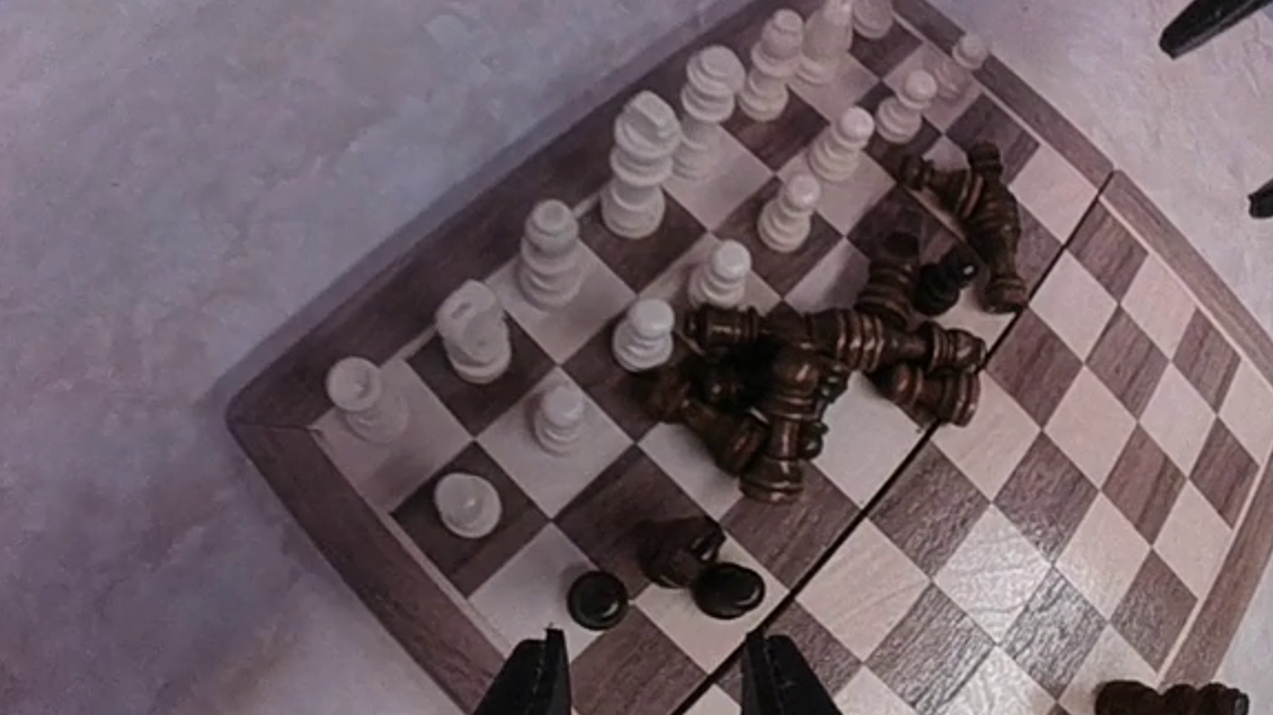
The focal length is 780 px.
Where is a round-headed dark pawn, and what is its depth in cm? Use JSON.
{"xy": [594, 596], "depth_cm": 18.6}
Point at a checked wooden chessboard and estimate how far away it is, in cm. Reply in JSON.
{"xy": [964, 578], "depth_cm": 20.0}
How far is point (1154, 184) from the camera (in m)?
0.300
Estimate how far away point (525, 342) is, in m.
0.215
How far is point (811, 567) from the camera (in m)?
0.199
